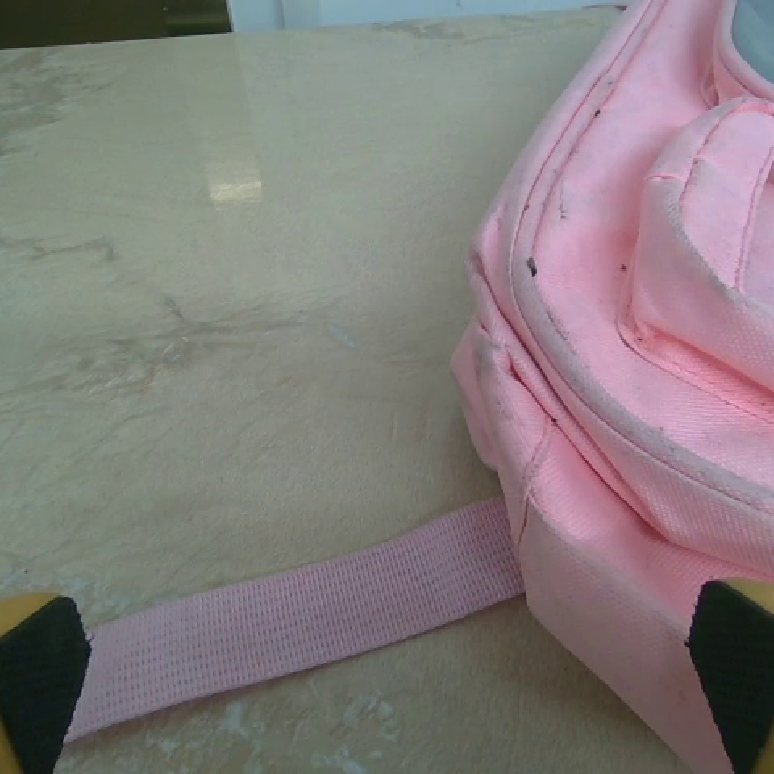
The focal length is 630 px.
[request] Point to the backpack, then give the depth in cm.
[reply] (705, 323), 12.9 cm
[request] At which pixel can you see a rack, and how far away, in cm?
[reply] no rack in view
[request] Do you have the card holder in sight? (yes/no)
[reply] no
